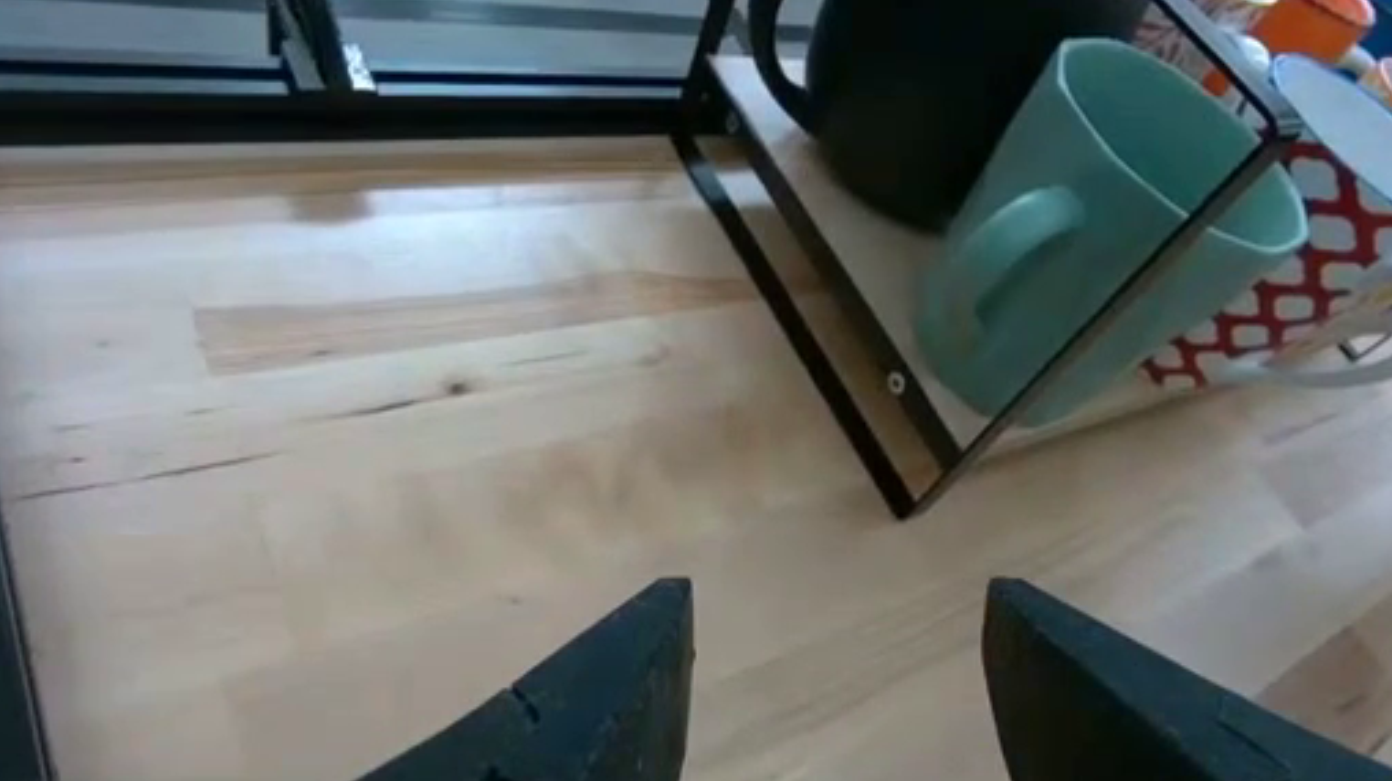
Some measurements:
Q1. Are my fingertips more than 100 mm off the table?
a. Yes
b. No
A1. a

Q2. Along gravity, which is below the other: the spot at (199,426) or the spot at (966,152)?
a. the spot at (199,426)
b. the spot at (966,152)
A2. a

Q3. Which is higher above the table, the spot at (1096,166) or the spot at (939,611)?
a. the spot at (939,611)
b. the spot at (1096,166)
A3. b

